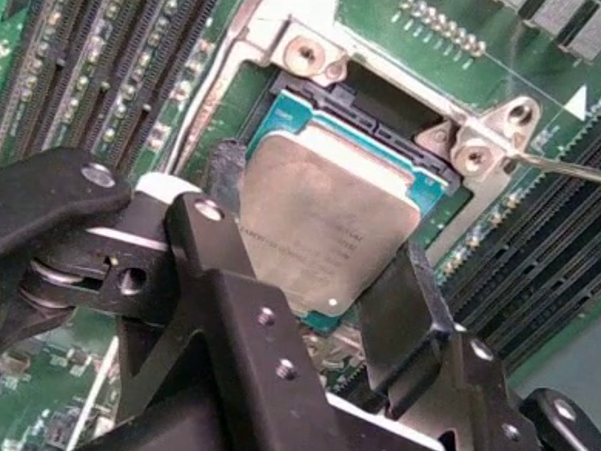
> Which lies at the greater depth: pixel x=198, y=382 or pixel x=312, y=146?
pixel x=312, y=146
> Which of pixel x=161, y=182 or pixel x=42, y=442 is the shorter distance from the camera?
pixel x=161, y=182
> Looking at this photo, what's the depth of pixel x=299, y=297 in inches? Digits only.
6.2
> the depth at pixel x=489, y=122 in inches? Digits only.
5.7
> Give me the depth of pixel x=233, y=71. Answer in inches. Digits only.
5.4
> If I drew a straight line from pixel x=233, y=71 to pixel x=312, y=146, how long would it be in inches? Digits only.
0.9
